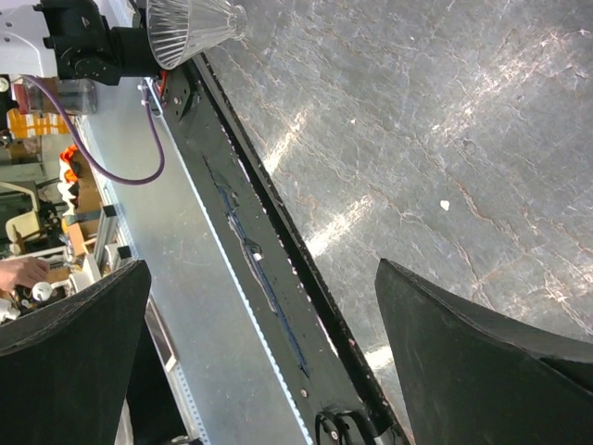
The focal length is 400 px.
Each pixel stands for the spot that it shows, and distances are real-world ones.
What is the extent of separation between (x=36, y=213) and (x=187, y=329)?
5038 mm

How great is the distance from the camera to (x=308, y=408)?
0.448 metres

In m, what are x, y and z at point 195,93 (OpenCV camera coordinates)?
(-0.130, -0.165, 0.500)

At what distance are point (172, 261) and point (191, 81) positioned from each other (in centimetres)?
31.8

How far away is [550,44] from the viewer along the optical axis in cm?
21.5

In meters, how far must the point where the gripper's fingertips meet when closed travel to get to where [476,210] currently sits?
0.172

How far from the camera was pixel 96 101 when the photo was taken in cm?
83.8

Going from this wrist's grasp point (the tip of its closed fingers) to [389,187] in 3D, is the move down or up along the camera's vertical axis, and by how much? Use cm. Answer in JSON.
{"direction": "up", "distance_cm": 4.4}

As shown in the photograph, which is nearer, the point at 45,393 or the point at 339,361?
the point at 45,393

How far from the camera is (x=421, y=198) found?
291 mm

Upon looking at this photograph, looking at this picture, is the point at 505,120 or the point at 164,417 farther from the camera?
the point at 164,417

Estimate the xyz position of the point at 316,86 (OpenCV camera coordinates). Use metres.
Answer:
(0.016, -0.117, 0.345)

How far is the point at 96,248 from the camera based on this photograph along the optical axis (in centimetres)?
100.6

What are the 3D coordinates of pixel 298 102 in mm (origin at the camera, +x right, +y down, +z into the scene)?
(1, -109, 364)

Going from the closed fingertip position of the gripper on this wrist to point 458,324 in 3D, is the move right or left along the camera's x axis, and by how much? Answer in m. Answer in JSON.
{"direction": "right", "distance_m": 0.049}

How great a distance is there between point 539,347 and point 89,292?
106 millimetres

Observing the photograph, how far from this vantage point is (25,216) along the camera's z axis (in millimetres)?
4683

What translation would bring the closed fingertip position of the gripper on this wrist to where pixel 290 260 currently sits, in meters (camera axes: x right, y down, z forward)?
(0.006, 0.022, 0.277)

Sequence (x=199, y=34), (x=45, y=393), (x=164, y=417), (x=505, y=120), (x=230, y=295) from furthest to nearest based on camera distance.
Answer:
(x=164, y=417) → (x=230, y=295) → (x=199, y=34) → (x=505, y=120) → (x=45, y=393)

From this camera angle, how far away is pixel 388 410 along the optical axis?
0.365 metres

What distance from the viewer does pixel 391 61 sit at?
0.937ft

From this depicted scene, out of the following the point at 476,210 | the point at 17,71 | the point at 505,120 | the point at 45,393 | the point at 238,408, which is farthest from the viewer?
the point at 238,408

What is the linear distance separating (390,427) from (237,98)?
36.4 cm

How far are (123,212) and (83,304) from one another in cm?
82.0

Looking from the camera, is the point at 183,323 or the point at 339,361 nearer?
the point at 339,361

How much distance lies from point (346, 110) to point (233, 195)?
0.664 ft

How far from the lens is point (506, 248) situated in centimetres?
25.3
